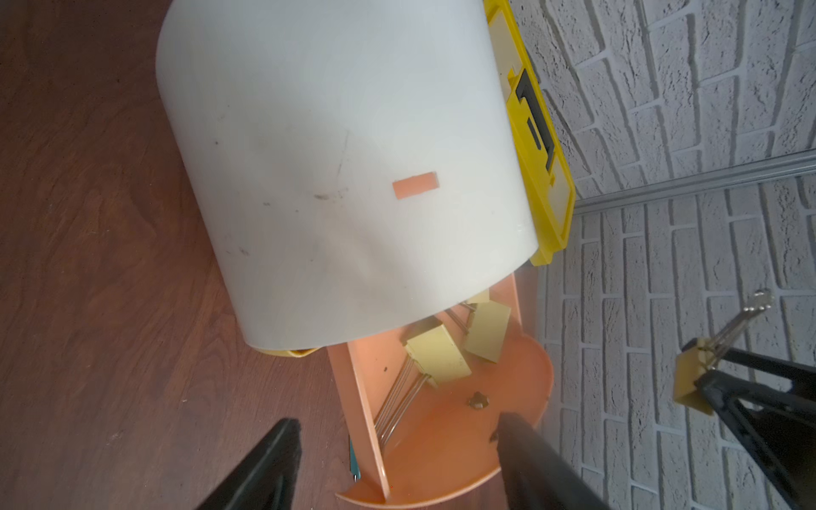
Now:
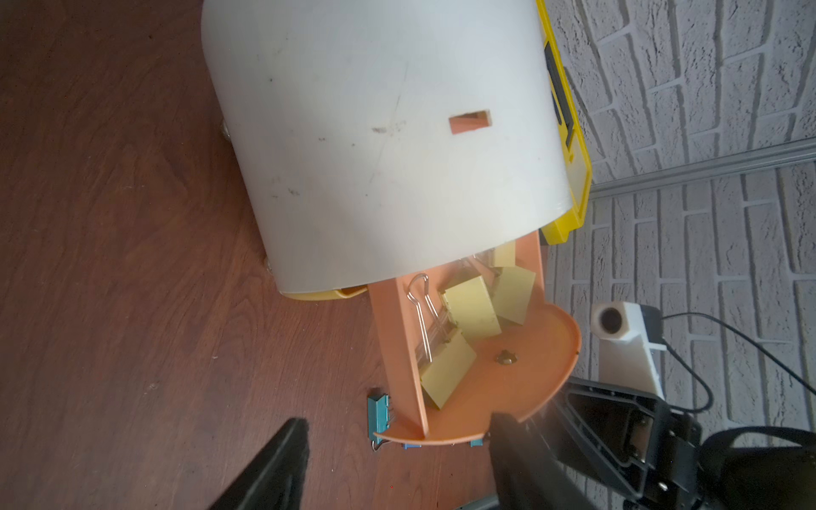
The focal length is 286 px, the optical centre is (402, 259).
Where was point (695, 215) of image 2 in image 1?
[681, 230]
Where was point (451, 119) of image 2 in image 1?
[396, 183]
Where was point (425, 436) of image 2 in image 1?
[386, 500]
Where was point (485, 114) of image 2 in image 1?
[432, 175]
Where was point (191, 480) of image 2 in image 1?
out of view
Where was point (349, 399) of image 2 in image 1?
[329, 432]
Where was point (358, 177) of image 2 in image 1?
[303, 242]
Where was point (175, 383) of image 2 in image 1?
[141, 430]
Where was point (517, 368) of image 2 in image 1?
[486, 415]
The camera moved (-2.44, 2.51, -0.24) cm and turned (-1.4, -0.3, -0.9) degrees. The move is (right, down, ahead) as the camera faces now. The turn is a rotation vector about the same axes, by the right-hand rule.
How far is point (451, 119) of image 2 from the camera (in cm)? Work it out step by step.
Same point in image 1: (396, 183)
Lens distortion: small
Without the rotation = (396, 183) rotated by (1.4, 0.3, 0.9) degrees = (399, 175)
Disparity in y = 175 − 119 = 56 px
Pixels from centre = 175 − 259 = -84 px
Depth = (focal length × move down − pixels from centre × move ahead) ÷ disparity = (286 × 2.51 − (-84) × (-0.24)) ÷ 56 = (717.86 − 20.16) ÷ 56 = 697.7 ÷ 56 = 12.5 cm
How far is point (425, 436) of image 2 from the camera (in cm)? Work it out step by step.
Same point in image 1: (386, 500)
Lens distortion: small, but non-square pixels can throw off triangulation
Depth ≈ 16.3 cm
